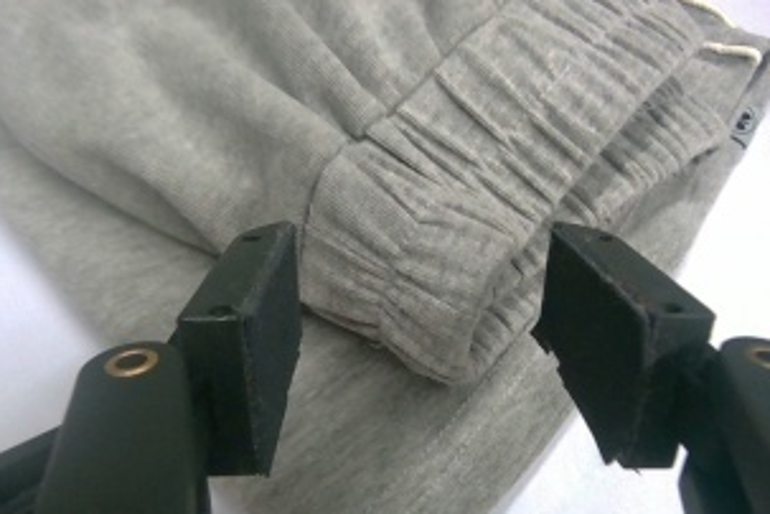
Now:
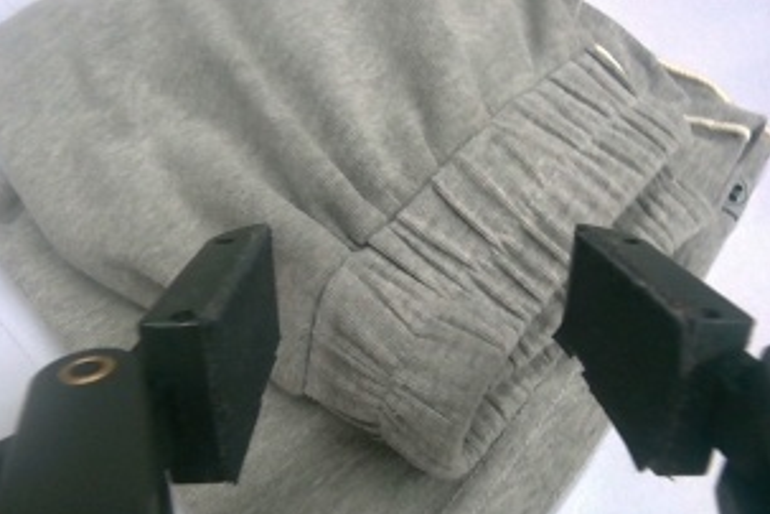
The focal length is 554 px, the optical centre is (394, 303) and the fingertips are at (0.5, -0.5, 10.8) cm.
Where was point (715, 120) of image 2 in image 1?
[724, 44]
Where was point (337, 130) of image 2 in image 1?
[332, 17]
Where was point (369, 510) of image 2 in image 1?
[367, 423]
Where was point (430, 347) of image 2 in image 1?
[437, 234]
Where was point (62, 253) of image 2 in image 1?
[26, 143]
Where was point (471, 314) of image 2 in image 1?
[479, 206]
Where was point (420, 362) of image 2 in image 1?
[426, 250]
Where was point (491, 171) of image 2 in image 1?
[499, 63]
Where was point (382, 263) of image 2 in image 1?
[382, 155]
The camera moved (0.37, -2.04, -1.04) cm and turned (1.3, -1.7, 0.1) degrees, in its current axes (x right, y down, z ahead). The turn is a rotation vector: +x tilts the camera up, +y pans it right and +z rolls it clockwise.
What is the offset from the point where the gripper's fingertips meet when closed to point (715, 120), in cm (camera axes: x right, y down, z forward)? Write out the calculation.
Match in image 1: (724, 44)
Lens distortion: small
With the camera's turn undone = (724, 44) rotated by (-1.3, 1.7, -0.1) degrees = (743, 54)
Disparity in y = 54 - 120 = -66 px
Pixels from centre = 54 - 303 = -249 px
Depth = (focal length * move down - pixels from centre * move ahead) / disparity = (554 * (-2.04) - (-249) * (-1.04)) / (-66) = (-1130.16 - 258.96) / (-66) = -1389.12 / (-66) = 21.0 cm
Right of the camera ~ 12.3 cm
Down from the camera ~ -7.0 cm
From the fingertips = (right, down, depth) - fingertips = (12.3, -7.0, 21.0) - (0.5, -0.5, 10.8) = (11.8, -6.5, 10.2) cm
Between the fingers? no
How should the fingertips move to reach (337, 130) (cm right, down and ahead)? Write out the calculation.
Match in image 1: (332, 17)
Lens distortion: small
With the camera's turn undone = (332, 17) rotated by (-1.3, 1.7, -0.1) degrees = (349, 34)
Disparity in y = 34 - 130 = -96 px
Pixels from centre = 34 - 303 = -269 px
Depth = (focal length * move down - pixels from centre * move ahead) / disparity = (554 * (-2.04) - (-269) * (-1.04)) / (-96) = (-1130.16 - 279.76) / (-96) = -1409.92 / (-96) = 14.7 cm
Right of the camera = (x - centre x) * depth / focal length = (337 - 394) * 14.7 / 554 = -1.5 cm
Down from the camera = (y - centre y) * depth / focal length = (130 - 303) * 14.7 / 554 = -4.6 cm
From the fingertips = (right, down, depth) - fingertips = (-1.5, -4.6, 14.7) - (0.5, -0.5, 10.8) = (-2.0, -4.1, 3.9) cm
Between the fingers? no
